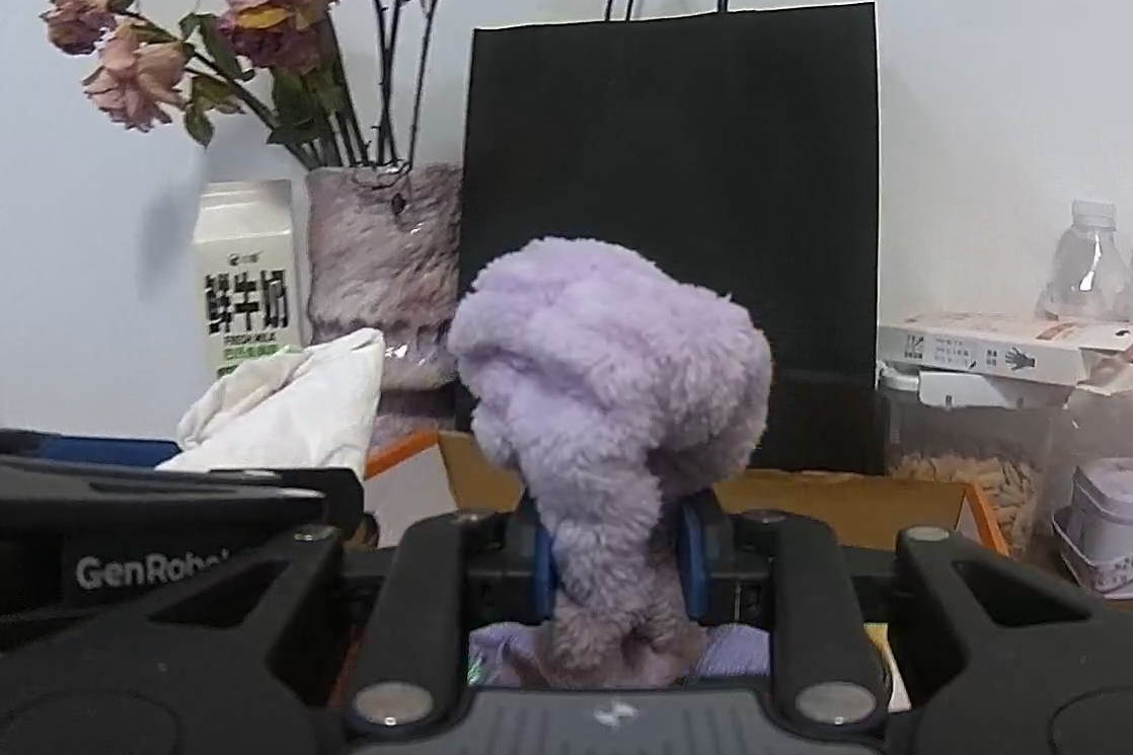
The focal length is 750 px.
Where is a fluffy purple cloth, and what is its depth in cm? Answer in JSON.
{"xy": [618, 385], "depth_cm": 10.0}
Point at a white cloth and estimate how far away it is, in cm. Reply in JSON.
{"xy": [292, 407], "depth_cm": 19.3}
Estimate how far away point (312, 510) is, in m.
0.12
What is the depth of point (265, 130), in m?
0.62
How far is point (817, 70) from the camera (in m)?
0.37
